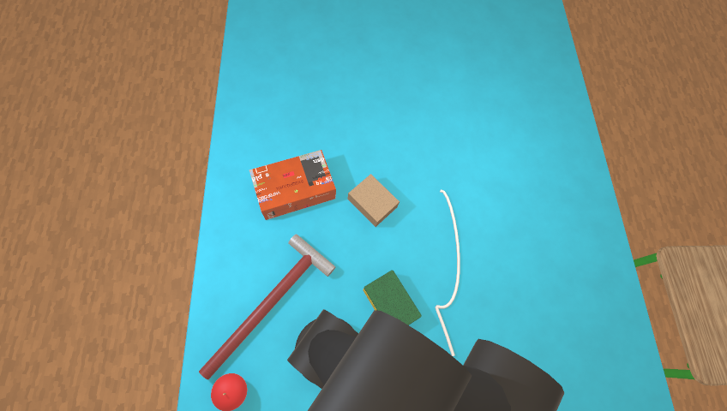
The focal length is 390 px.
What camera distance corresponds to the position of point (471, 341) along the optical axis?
799mm

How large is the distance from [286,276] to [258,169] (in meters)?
0.24

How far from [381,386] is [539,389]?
18.0cm

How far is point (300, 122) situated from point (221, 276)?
403mm

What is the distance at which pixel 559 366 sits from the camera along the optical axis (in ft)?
2.61

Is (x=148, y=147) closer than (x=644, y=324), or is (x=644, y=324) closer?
(x=644, y=324)

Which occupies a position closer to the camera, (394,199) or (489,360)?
(489,360)

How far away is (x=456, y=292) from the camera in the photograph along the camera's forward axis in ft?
2.71

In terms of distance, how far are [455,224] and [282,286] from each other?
0.40 metres

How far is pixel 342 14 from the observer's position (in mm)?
1080

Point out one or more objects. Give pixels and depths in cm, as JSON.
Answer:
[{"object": "hammer", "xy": [268, 302], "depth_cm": 77.1}, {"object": "sponge", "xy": [392, 298], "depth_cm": 78.3}, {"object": "box", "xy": [292, 184], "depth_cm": 82.8}]

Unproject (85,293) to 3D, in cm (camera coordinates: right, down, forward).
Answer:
(-112.6, 35.6, 157.0)

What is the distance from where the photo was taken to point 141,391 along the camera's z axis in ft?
4.80

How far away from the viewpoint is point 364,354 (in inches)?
11.76

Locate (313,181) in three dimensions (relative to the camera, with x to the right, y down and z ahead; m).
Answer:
(-0.108, -0.053, 0.835)

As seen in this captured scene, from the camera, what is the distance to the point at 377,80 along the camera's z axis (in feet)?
3.32
